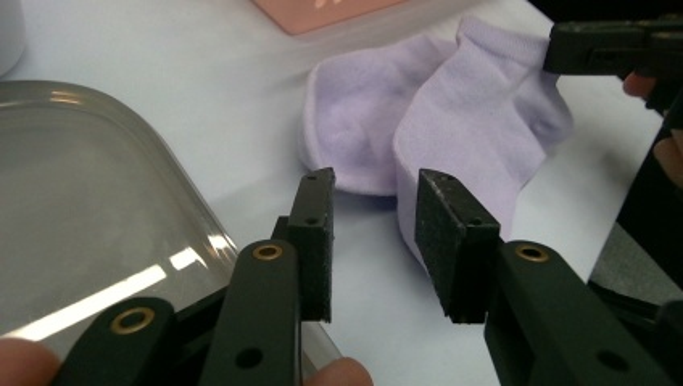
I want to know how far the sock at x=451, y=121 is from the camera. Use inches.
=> Maybe 6.7 in.
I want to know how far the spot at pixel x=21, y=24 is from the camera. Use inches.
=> Maybe 4.7 in.
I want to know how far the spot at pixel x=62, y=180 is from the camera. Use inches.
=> Maybe 4.2 in.
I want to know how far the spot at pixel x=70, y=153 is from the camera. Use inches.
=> Maybe 4.4 in.
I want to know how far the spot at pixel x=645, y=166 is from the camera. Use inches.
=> Maybe 11.1 in.
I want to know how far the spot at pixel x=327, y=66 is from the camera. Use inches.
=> Maybe 6.1 in.
